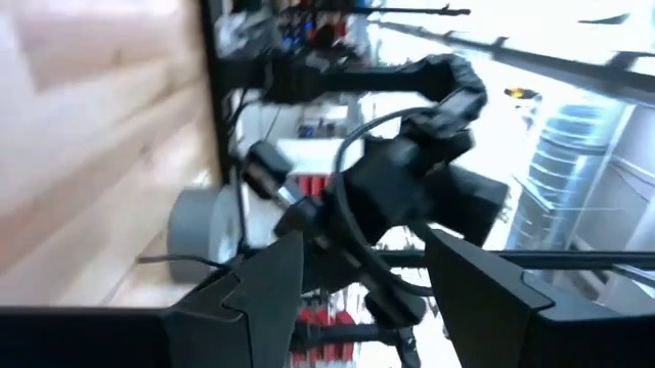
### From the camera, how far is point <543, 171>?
roughly 102.5 inches

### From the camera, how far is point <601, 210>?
roughly 98.1 inches

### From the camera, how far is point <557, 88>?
roughly 95.8 inches

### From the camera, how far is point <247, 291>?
roughly 2.5 inches

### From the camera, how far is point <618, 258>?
roughly 27.5 inches

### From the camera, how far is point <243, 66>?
roughly 20.3 inches

